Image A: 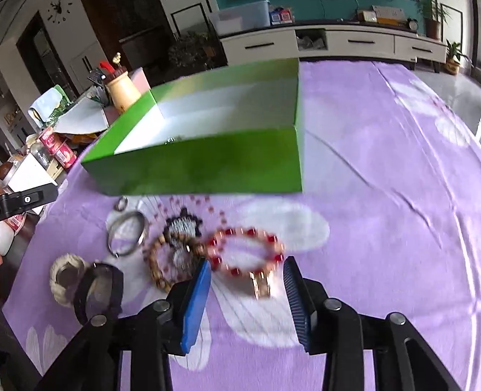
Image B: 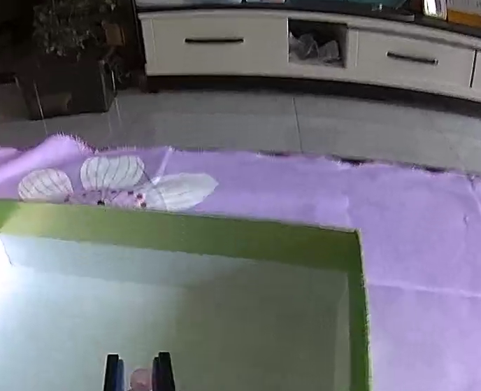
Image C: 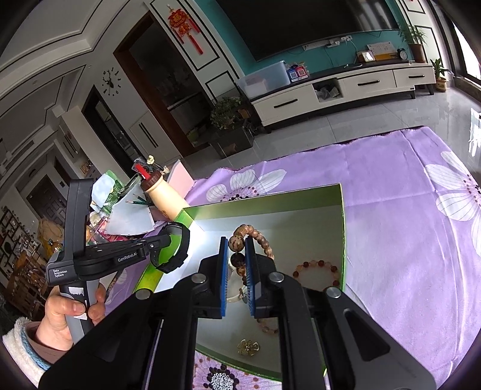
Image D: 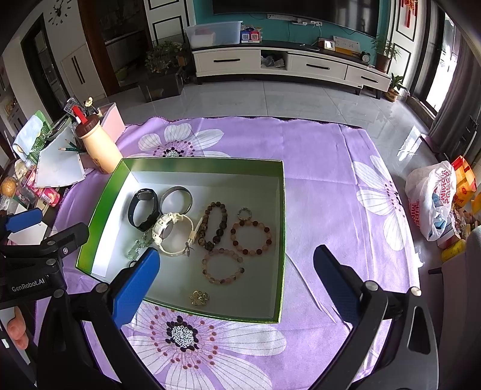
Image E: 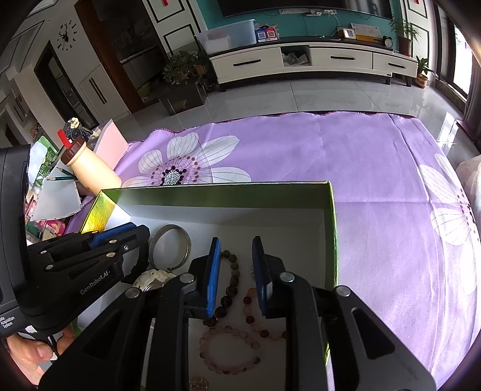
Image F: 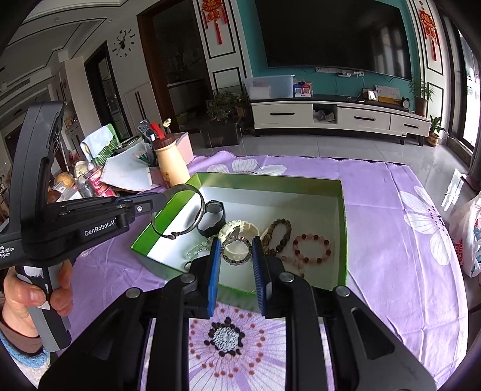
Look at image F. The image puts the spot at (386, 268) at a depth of 19 cm.
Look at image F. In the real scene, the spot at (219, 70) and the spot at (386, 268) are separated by 226 cm, point to point.
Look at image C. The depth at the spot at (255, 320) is 19 cm.
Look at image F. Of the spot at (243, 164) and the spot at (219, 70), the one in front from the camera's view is the spot at (243, 164).
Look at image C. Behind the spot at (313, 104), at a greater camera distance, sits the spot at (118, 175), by 182 cm.
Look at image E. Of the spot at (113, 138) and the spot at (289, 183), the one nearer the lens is the spot at (289, 183).
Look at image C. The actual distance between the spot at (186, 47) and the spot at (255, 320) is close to 235 cm.
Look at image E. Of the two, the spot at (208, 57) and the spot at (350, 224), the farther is the spot at (208, 57).
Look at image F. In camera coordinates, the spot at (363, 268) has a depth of 21 cm.
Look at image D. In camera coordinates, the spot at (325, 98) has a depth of 137 cm.
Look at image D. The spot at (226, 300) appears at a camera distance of 22 cm.
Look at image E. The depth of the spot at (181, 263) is 19 cm.
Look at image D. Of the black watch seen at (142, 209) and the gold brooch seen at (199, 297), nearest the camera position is the gold brooch.
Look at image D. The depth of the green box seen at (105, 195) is 25 cm.
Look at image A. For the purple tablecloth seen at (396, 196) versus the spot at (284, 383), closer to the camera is the spot at (284, 383).
